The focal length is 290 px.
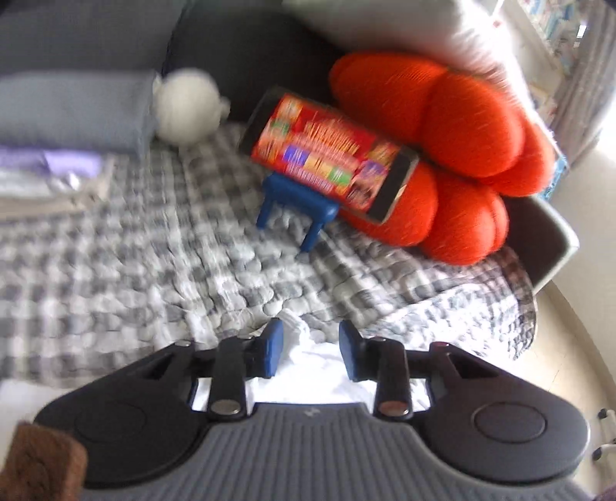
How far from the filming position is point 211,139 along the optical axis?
1.238 feet

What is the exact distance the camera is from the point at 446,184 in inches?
12.45

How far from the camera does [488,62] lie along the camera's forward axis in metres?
0.250

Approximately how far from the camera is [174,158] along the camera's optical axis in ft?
1.117

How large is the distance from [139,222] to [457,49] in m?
0.399

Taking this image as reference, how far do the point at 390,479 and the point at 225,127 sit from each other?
0.493 meters

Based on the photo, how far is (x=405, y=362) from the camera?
0.254ft

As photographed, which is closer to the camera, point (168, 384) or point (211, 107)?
point (168, 384)

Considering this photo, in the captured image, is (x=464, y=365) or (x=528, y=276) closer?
(x=464, y=365)

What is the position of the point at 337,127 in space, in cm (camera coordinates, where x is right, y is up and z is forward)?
(2.7, 12.2, 25.3)

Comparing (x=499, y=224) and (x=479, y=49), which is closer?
(x=479, y=49)

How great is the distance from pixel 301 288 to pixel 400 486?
217mm

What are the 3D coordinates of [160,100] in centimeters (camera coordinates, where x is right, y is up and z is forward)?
(-19.3, 20.1, 29.5)

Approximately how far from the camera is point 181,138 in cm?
34.8

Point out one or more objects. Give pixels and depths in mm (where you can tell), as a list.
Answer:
- blue stand [300, 196]: 257 mm
- garment [308, 389]
- orange cushion [462, 135]: 238 mm
- white plush ball [189, 104]: 326 mm
- grey pillow [73, 108]

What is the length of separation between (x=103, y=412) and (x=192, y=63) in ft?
1.804

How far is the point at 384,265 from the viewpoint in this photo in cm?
30.3

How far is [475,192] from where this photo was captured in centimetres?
32.8
